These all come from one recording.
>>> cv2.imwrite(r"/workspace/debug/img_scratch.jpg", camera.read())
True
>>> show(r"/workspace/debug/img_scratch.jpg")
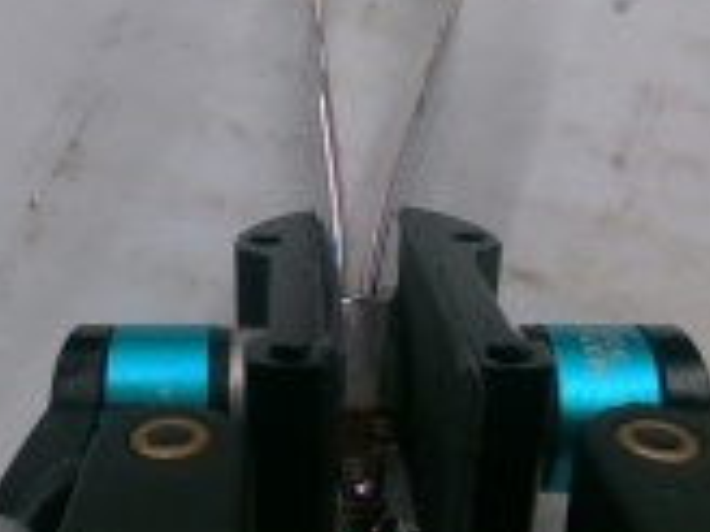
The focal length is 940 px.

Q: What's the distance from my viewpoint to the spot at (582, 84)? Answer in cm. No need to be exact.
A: 13 cm.
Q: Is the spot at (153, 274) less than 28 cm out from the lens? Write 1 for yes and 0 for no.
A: 1
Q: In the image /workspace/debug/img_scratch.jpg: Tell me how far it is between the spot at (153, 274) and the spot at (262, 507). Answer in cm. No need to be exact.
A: 5 cm.
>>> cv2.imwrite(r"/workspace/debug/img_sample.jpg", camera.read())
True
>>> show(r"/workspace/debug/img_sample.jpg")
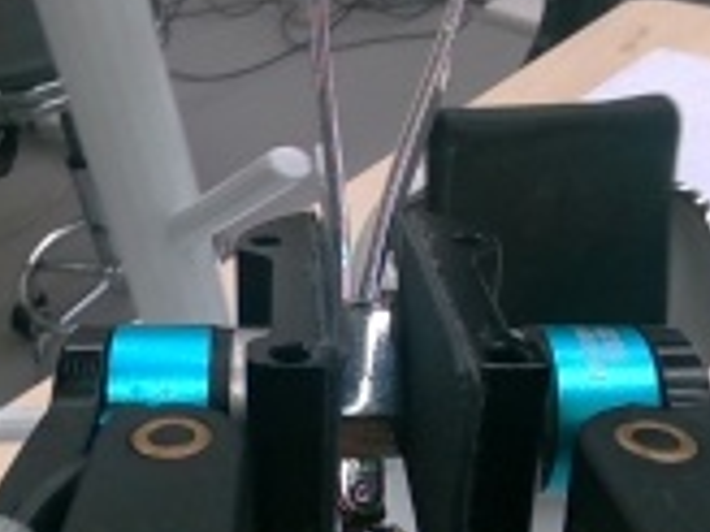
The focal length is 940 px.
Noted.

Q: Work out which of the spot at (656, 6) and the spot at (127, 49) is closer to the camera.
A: The spot at (127, 49).
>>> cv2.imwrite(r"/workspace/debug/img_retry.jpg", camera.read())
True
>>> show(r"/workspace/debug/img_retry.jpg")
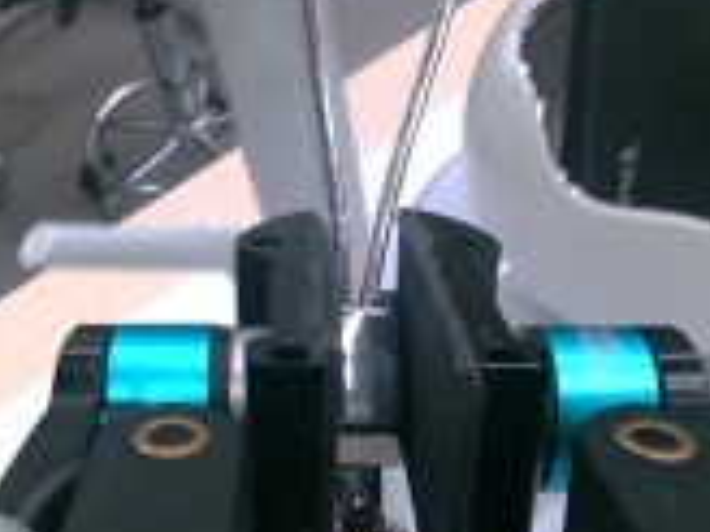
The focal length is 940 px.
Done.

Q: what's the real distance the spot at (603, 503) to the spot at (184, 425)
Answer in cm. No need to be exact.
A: 3 cm.
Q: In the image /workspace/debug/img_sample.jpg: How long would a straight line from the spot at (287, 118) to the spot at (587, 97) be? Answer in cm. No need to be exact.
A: 139 cm.
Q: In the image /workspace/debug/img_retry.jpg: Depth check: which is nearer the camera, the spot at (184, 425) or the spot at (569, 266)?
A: The spot at (184, 425).
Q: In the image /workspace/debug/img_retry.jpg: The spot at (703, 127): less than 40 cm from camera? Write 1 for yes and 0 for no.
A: 1
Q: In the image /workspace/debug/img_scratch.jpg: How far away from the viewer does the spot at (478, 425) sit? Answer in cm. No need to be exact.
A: 7 cm.
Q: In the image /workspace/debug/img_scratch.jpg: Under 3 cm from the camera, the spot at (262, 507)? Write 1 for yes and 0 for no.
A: 0
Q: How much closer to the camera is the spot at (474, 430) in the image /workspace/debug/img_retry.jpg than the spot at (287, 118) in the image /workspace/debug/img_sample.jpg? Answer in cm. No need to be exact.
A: 187 cm.
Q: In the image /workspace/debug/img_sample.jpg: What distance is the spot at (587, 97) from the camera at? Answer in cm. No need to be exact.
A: 60 cm.
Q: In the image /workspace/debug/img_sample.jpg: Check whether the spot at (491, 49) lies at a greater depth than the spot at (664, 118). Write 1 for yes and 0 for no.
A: 1
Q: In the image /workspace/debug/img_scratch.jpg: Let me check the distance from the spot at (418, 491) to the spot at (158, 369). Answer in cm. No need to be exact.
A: 3 cm.
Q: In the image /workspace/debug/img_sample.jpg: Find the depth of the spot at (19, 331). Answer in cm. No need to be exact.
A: 147 cm.
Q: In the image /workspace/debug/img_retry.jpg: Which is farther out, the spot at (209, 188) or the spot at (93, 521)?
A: The spot at (209, 188).
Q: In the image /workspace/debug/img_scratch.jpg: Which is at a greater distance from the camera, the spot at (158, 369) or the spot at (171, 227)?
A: The spot at (171, 227).
